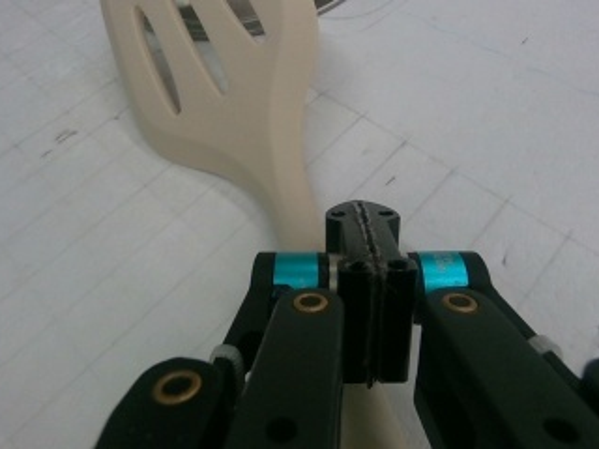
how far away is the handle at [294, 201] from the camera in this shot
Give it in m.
0.124 m.
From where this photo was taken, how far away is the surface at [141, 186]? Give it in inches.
5.7 in.
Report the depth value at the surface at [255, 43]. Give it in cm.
12.8 cm.
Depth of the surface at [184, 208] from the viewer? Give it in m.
0.139 m.
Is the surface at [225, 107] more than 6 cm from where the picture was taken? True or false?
True.
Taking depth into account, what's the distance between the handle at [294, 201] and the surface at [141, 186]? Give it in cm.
5.9 cm.
